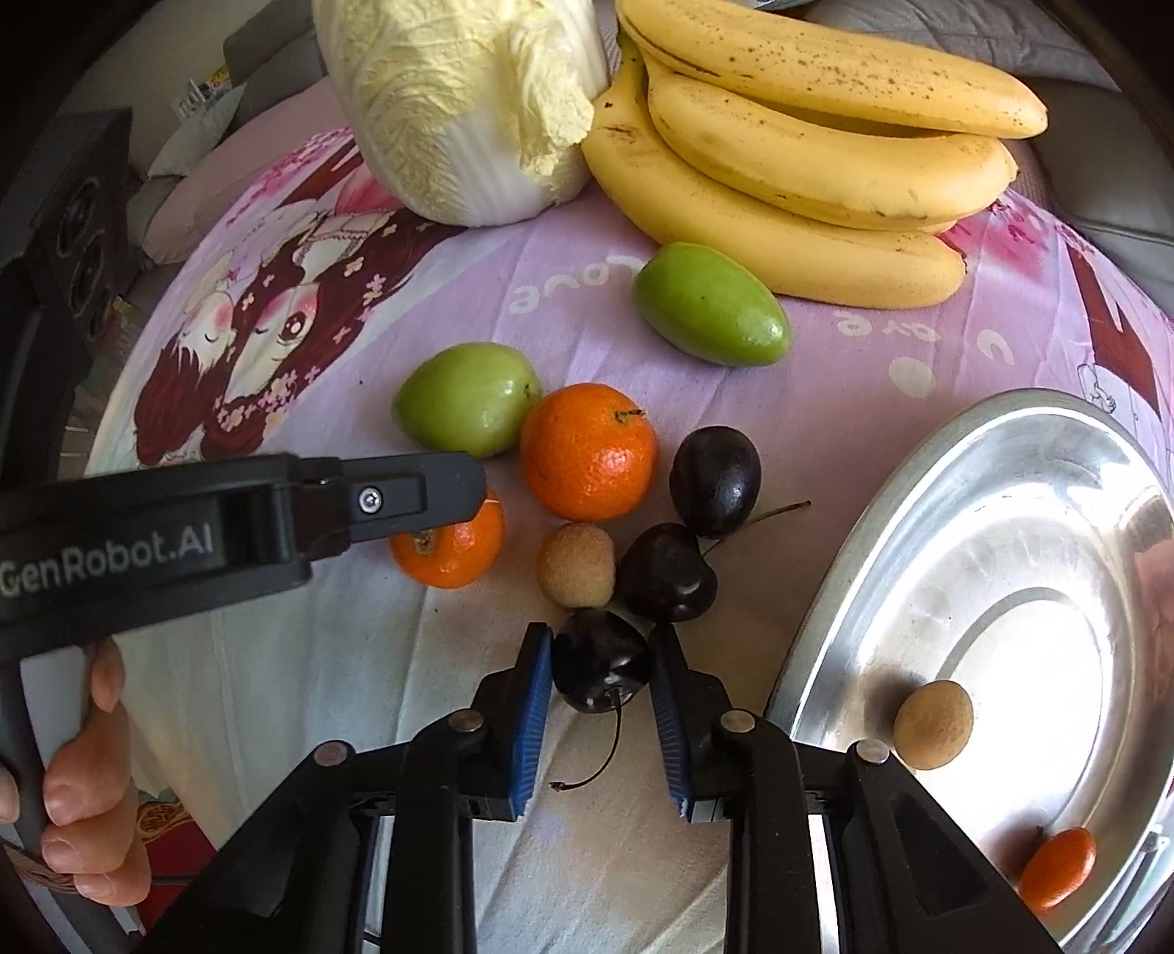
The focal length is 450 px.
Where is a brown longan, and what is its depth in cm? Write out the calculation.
Position in the image: (577, 565)
Endpoints: (575, 523), (575, 608)
Apparent size = 608 - 523 = 85 px
Real size ≈ 2.4 cm
Distance = focal length × real size / apparent size = 450 × 2.4 / 85 = 12.7 cm
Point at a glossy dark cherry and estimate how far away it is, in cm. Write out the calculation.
Position in the image: (600, 660)
Endpoints: (562, 695), (632, 626)
Apparent size = √((632 - 562)² + (695 - 626)²) = 98 px
Real size ≈ 2.7 cm
Distance = focal length × real size / apparent size = 450 × 2.7 / 98 = 12.4 cm
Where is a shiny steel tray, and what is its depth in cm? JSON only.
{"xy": [843, 587], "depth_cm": 9.2}
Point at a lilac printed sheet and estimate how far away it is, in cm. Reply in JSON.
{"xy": [469, 293], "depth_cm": 17.4}
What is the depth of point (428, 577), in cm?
12.8
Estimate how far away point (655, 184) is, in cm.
13.3
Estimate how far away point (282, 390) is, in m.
0.191
